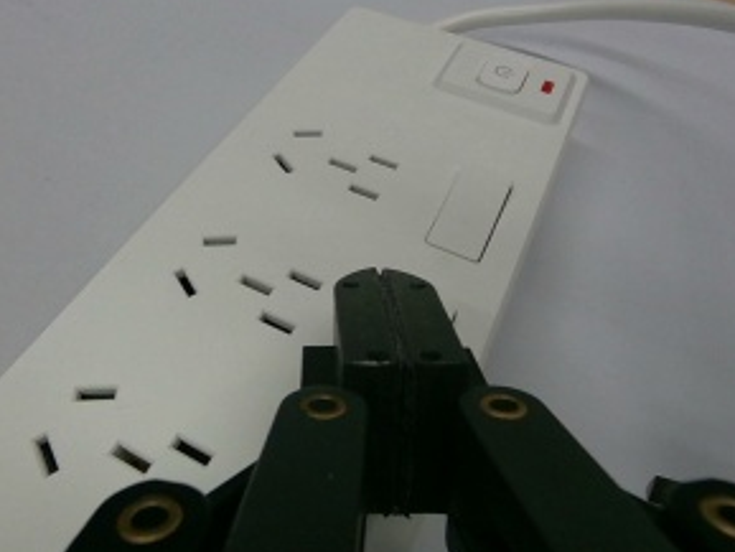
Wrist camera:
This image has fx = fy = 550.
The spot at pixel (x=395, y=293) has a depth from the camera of 9 cm.
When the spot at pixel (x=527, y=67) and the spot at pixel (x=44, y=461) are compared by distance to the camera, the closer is the spot at pixel (x=44, y=461).
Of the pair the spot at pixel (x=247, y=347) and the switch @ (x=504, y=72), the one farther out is the switch @ (x=504, y=72).
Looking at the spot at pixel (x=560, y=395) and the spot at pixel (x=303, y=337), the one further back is the spot at pixel (x=560, y=395).
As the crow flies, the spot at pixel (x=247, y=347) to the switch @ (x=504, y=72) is 12 cm.
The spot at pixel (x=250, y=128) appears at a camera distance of 15 cm.
